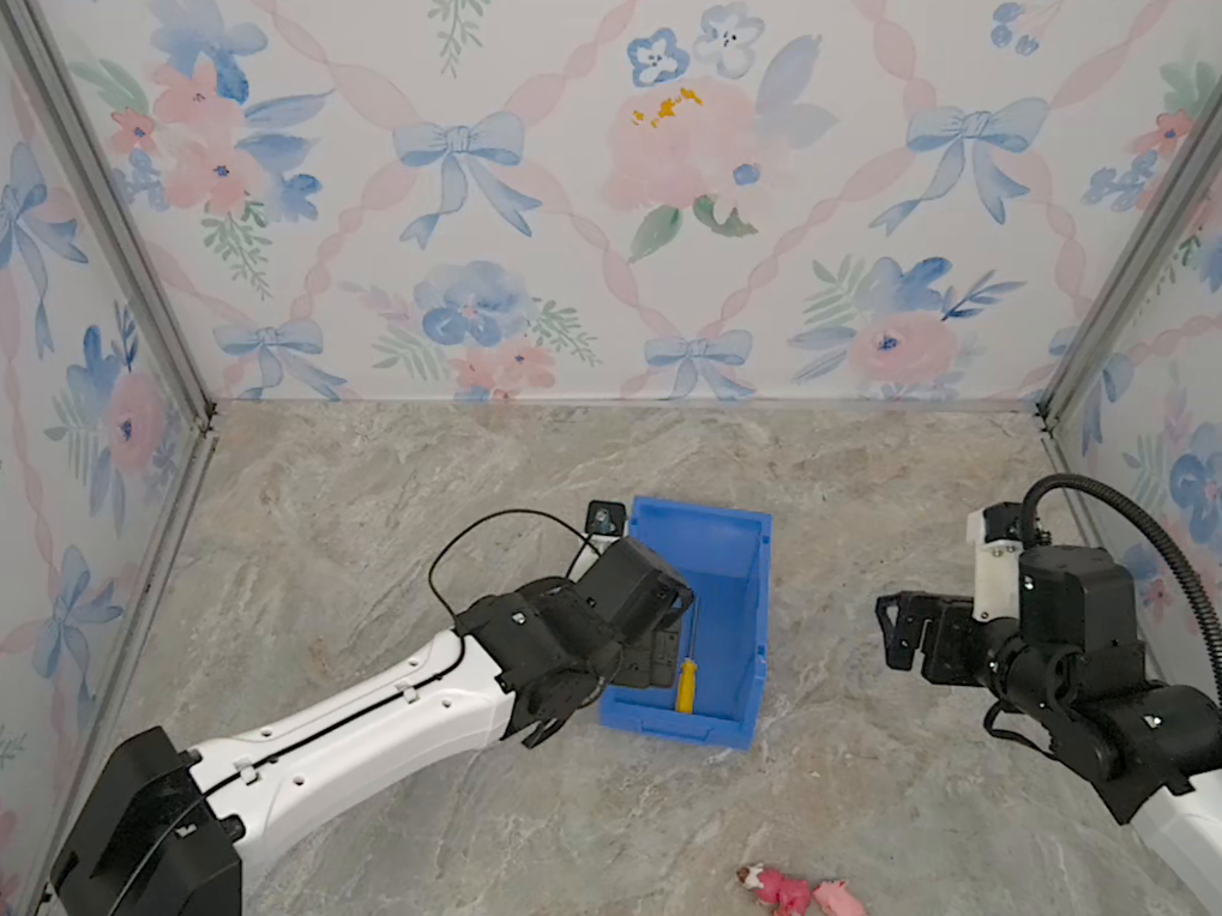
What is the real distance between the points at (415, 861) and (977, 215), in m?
0.93
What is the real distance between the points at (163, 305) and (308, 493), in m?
0.29
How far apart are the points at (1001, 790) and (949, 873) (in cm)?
10.7
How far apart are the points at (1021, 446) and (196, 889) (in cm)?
111.2
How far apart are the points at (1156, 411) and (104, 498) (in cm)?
122.8
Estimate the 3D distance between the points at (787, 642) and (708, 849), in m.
0.25
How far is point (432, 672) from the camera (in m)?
0.53
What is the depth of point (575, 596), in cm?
61.7
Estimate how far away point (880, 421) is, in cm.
121.5
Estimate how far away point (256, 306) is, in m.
1.14
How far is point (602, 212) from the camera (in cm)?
103.9
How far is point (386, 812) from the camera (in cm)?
88.3
